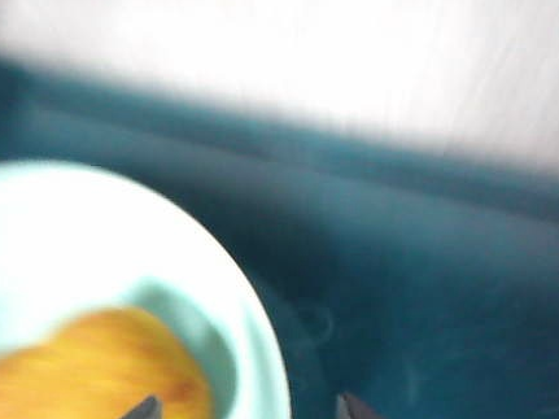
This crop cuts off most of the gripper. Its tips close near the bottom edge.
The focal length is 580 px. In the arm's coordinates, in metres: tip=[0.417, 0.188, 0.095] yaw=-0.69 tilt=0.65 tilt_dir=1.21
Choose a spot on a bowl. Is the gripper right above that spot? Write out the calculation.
Bowl: at (9, 249)
Going straight down, the gripper lands at: (265, 415)
Offset right in the picture ≈ -0.073 m
Offset up in the picture ≈ 0.045 m
Picture right, in the arm's axes = (cos(yaw), sin(yaw)) = (cos(-0.69), sin(-0.69)) = (0.771, -0.637)
Picture up, in the arm's axes = (-sin(yaw), cos(yaw)) = (0.637, 0.771)
Move = offset right · picture right + offset up · picture up = -0.073 · (0.771, -0.637) + 0.045 · (0.637, 0.771) = (-0.028, 0.081) m
Goal = tip + move = (0.417, 0.188) + (-0.028, 0.081) = (0.389, 0.269) m
Length of the move = √((-0.028)² + 0.081²) = 0.086 m
Lined up (within 0.02 m)? 0.086 ≥ 0.02, so no
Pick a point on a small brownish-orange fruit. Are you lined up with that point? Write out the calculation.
Small brownish-orange fruit: at (33, 405)
Going straight down, the gripper lands at: (265, 415)
Offset right in the picture ≈ -0.061 m
Offset up in the picture ≈ 0.002 m
Picture right, in the arm's axes = (cos(yaw), sin(yaw)) = (cos(-0.69), sin(-0.69)) = (0.771, -0.637)
Picture up, in the arm's axes = (-sin(yaw), cos(yaw)) = (0.637, 0.771)
Move = offset right · picture right + offset up · picture up = -0.061 · (0.771, -0.637) + 0.002 · (0.637, 0.771) = (-0.046, 0.040) m
Goal = tip + move = (0.417, 0.188) + (-0.046, 0.040) = (0.371, 0.228) m
Length of the move = √((-0.046)² + 0.040²) = 0.061 m
Lined up (within 0.02 m)? 0.061 ≥ 0.02, so no
